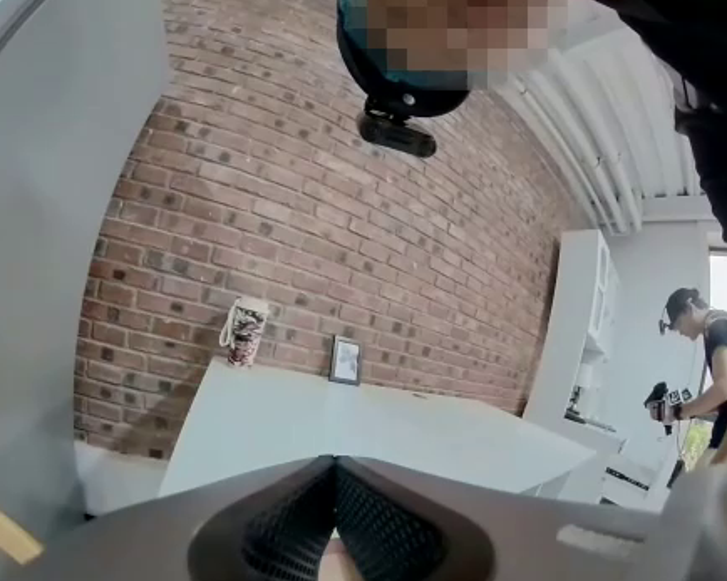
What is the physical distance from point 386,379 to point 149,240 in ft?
2.88

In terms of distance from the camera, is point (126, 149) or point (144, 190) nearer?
point (126, 149)

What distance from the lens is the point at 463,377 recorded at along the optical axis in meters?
1.10

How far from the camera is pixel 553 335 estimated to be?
1348 mm

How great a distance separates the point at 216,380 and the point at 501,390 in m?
1.41

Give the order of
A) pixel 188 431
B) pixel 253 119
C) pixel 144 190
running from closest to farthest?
pixel 188 431, pixel 144 190, pixel 253 119

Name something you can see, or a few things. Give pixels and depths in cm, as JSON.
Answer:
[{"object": "brick wall", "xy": [295, 200], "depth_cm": 74.0}]

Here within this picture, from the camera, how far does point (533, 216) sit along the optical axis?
139.5 centimetres

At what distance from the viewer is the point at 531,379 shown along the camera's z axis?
4.751 ft

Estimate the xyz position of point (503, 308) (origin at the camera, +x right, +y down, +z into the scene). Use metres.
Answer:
(0.713, 0.075, 1.237)

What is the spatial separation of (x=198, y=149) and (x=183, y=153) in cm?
4.3

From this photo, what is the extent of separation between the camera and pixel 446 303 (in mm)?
1034

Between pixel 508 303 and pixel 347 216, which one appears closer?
pixel 347 216

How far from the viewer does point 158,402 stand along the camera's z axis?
531mm

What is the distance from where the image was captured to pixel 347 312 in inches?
32.35

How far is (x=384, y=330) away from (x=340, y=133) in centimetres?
69.1

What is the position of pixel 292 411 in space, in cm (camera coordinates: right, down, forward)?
(-13.1, 22.4, 42.5)

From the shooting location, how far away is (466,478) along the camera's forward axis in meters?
0.34
